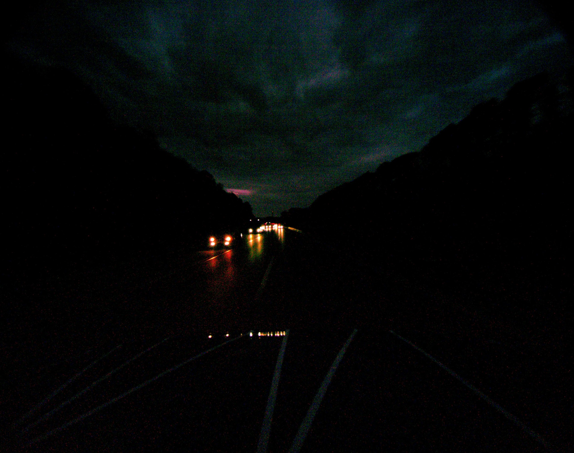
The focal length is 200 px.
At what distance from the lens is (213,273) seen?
743 cm

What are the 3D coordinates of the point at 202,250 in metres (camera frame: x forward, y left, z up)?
(15.56, 6.64, -1.66)

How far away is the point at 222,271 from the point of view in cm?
774

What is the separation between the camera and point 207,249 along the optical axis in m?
15.9

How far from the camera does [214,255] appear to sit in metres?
12.7

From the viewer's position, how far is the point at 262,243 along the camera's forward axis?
19.4m

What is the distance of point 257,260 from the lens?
10177 mm

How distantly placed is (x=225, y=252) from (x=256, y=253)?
9.51 ft

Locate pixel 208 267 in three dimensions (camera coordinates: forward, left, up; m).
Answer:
(8.69, 3.45, -1.68)

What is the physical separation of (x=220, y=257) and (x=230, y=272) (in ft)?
14.5

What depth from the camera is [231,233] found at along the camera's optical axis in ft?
58.8

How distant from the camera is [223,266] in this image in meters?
8.74

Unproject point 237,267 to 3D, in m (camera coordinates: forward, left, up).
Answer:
(8.51, 2.15, -1.62)

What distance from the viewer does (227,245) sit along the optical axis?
1587 cm
